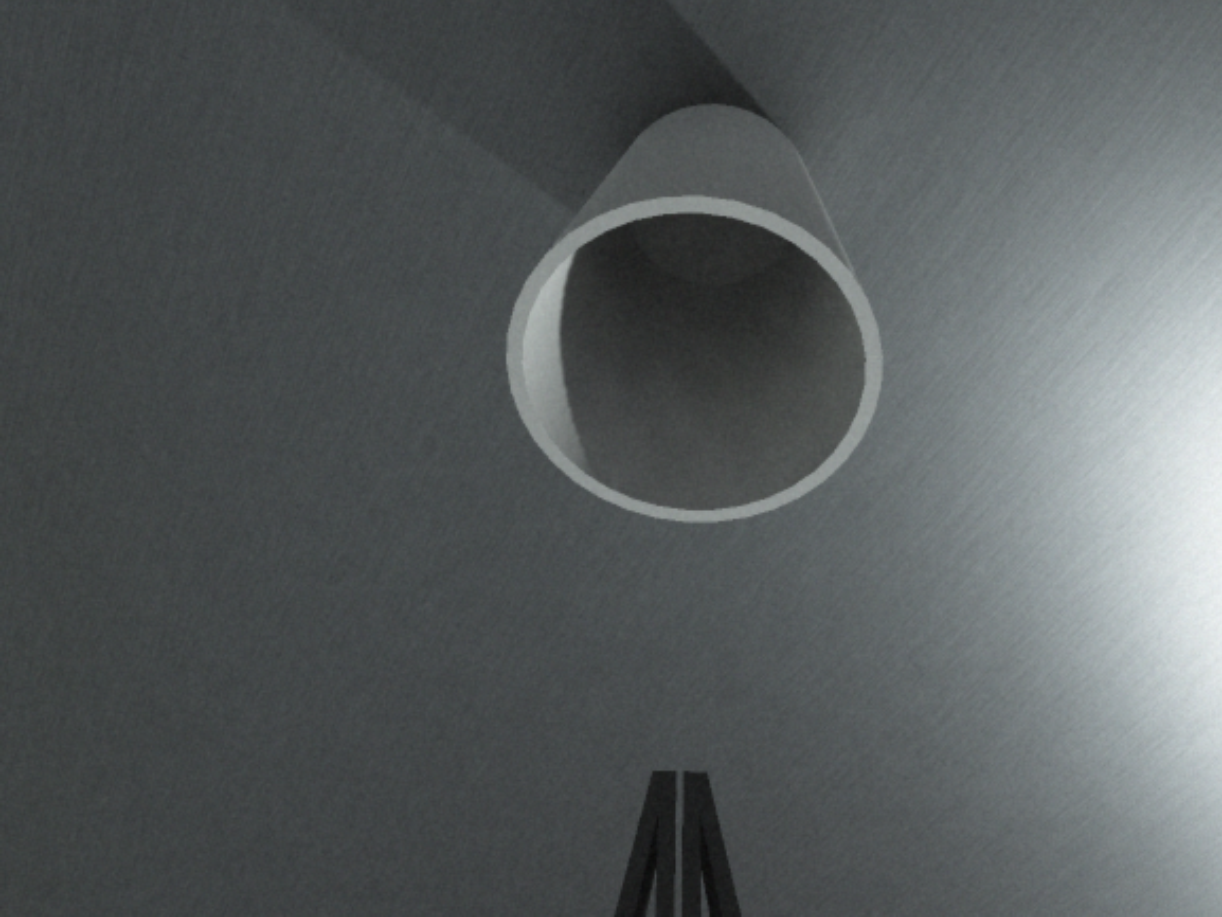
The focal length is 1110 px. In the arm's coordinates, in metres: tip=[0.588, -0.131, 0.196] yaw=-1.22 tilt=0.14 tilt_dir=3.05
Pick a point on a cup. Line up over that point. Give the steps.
Cup: pixel (697, 329)
Going straight down, the gripper lands at: (727, 215)
Gap right in the image: about -0.006 m
Gap up in the image: about -0.021 m
Image right, in the arm's axes = (cos(yaw), sin(yaw)) = (cos(-1.22), sin(-1.22)) = (0.344, -0.939)
Image up, in the arm's axes = (-sin(yaw), cos(yaw)) = (0.939, 0.344)
Move = gap right * image right + gap up * image up = -0.006 * (0.344, -0.939) + (-0.021) * (0.939, 0.344) = (-0.022, -0.002) m
Goal = tip + move = (0.588, -0.131) + (-0.022, -0.002) = (0.566, -0.133) m
Distance to move = sqrt((-0.022)^2 + (-0.002)^2) = 0.022 m
Lined up already (within 0.02 m)? 0.022 >= 0.02, so no
